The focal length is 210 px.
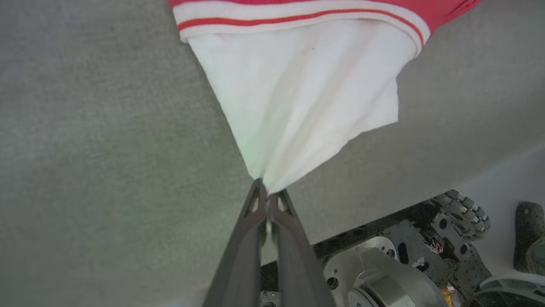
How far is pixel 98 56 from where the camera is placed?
13.7cm

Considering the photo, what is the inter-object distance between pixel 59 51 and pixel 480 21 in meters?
0.351

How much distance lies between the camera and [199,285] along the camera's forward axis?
0.168m

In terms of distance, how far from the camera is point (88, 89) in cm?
13.8

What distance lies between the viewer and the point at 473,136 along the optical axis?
0.202m

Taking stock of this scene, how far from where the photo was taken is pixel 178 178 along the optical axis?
0.512ft

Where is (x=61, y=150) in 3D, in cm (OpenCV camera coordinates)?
(-14.4, 0.2, 13.9)

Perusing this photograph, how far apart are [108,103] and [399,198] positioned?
25.3 cm

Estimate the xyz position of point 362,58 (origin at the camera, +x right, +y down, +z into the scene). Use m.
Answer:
(0.072, -0.069, 0.159)

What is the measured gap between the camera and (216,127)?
15.6 centimetres

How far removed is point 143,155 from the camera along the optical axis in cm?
15.0

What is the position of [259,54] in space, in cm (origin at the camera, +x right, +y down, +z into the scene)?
(-0.7, -6.6, 14.9)

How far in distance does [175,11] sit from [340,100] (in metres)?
0.129

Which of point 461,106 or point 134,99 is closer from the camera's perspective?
point 134,99

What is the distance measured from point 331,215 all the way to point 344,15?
0.539ft

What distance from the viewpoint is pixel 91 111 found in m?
0.140

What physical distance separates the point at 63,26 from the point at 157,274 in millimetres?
192

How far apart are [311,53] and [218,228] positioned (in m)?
0.154

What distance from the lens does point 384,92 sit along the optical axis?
166 mm

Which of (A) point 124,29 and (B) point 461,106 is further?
(B) point 461,106
